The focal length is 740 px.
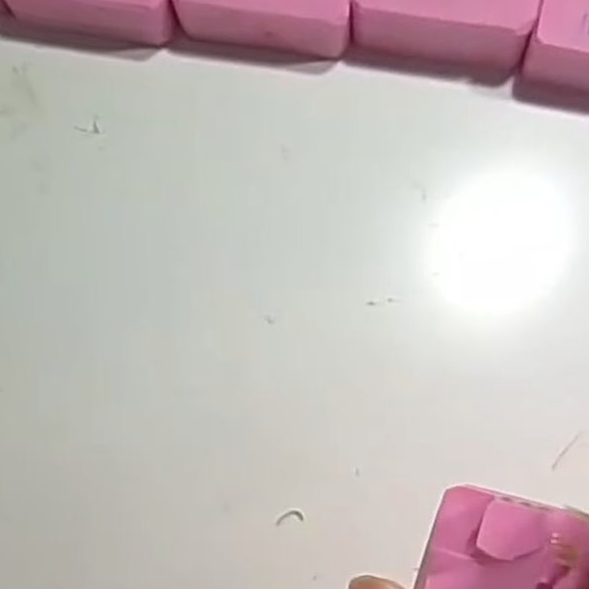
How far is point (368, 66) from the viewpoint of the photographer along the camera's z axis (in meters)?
0.251

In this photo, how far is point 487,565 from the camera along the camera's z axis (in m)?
0.124

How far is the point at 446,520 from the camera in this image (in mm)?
130

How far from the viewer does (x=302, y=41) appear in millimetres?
245

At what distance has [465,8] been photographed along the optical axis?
23.5 cm

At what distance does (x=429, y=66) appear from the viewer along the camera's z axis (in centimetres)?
24.7
